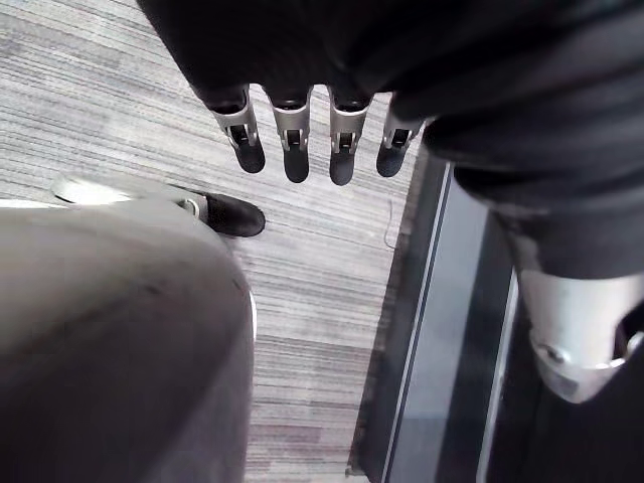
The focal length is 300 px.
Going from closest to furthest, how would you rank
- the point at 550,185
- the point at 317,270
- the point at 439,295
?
the point at 550,185
the point at 439,295
the point at 317,270

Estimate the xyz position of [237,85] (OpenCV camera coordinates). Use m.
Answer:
(-0.026, -0.047, 0.087)

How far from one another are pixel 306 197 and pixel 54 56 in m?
0.45

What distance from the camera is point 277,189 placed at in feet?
1.91

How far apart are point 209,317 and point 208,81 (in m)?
0.09

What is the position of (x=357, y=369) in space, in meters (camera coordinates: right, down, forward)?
(0.057, 0.248, 0.640)

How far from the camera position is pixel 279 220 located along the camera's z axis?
22.99 inches

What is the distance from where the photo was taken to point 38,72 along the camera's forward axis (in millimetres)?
465

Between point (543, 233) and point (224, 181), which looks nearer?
point (543, 233)

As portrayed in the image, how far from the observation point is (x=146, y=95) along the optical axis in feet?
1.67

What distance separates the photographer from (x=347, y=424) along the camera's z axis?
0.64 metres

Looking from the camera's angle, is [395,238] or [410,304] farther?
[395,238]

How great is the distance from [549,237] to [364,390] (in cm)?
64.6

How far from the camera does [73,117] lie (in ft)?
1.58

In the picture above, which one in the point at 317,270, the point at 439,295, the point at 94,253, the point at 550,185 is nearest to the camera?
the point at 550,185

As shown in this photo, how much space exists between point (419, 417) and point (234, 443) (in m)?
0.50

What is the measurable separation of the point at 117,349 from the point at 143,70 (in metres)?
0.59

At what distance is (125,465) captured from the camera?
75mm

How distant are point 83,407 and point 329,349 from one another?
0.57 meters

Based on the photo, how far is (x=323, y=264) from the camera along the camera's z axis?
0.61 m

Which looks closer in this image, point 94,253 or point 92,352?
point 92,352

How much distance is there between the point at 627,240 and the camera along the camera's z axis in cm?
6.7

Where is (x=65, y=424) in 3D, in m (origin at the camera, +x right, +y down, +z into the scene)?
(-0.059, 0.039, 0.068)
